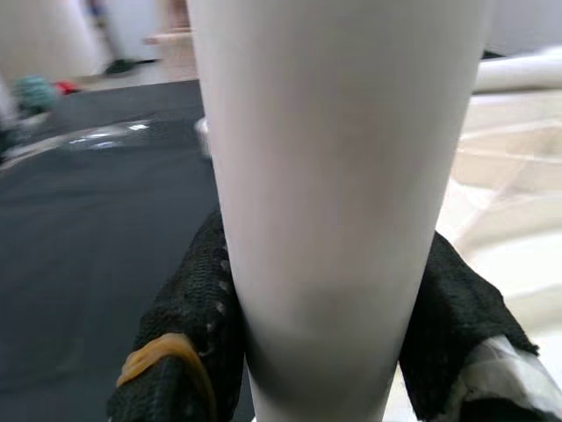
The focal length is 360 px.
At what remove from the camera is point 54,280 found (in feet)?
0.861

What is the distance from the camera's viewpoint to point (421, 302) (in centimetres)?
6.3

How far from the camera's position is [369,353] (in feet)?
0.198

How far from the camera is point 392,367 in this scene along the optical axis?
0.220 feet

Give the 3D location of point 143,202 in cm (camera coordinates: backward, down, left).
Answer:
(-33.4, -0.3, 13.0)

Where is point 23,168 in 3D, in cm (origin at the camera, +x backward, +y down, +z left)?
(-39.4, -4.1, 28.8)

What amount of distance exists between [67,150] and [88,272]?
0.222 meters

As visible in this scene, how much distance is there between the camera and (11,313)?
0.787 feet

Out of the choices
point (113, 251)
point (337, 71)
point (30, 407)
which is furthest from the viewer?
point (113, 251)

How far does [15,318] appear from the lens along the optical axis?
23.6 cm

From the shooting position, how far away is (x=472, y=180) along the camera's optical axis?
0.322 meters

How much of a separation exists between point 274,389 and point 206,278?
2.6 cm

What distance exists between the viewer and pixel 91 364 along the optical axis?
8.19 inches

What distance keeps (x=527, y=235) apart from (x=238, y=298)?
0.926 ft

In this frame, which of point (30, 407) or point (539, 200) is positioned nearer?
point (30, 407)

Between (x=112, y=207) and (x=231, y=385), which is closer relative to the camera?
(x=231, y=385)

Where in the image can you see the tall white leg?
[334,176]

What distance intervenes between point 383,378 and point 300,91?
0.054m
